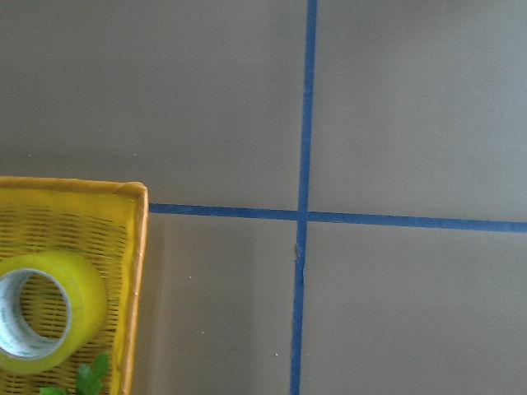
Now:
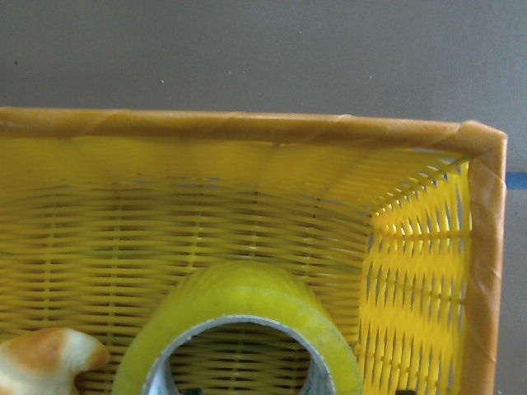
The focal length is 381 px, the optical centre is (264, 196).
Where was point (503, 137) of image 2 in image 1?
[143, 189]
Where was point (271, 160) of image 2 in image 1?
[56, 198]
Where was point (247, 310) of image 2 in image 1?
[31, 267]
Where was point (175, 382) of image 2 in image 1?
[23, 313]
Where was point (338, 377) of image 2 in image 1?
[72, 301]
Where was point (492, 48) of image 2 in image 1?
[202, 138]
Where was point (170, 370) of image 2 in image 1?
[19, 306]
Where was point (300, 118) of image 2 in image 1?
[53, 180]
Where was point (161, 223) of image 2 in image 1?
[22, 229]
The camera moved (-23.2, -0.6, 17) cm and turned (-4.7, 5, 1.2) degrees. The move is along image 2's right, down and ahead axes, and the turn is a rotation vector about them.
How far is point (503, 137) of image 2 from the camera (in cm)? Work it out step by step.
Same point in image 1: (143, 189)
Lens distortion: small
With the camera's turn undone = (143, 189) rotated by (4.7, -5, -1.2) degrees = (104, 160)
Shift in x = 104 - 503 = -399 px
Pixels from centre = 104 - 264 = -160 px
Depth = (focal length * move right - pixels from centre * move ahead) / shift = (381 * (-23.2) - (-160) * 17) / (-399) = (-8839.2 - (-2720)) / (-399) = -6119.2 / (-399) = 15.3 cm
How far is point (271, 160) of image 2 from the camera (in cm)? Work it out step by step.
Same point in image 1: (56, 198)
Lens distortion: small
With the camera's turn undone = (56, 198) rotated by (4.7, -5, -1.2) degrees = (10, 171)
Shift in x = 10 - 271 = -261 px
Pixels from centre = 10 - 264 = -254 px
Depth = (focal length * move right - pixels from centre * move ahead) / shift = (381 * (-23.2) - (-254) * 17) / (-261) = (-8839.2 - (-4318)) / (-261) = -4521.2 / (-261) = 17.3 cm
